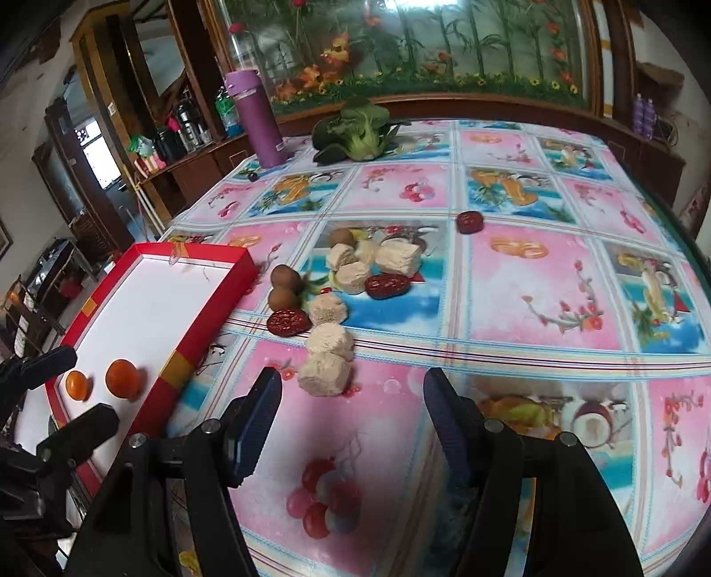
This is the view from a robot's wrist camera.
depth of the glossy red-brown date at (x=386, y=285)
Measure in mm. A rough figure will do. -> Approx. 190 mm
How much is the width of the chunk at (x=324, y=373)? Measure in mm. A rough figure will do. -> Approx. 29 mm
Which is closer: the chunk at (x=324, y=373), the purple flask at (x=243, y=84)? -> The chunk
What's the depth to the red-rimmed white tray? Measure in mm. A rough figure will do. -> Approx. 240 mm
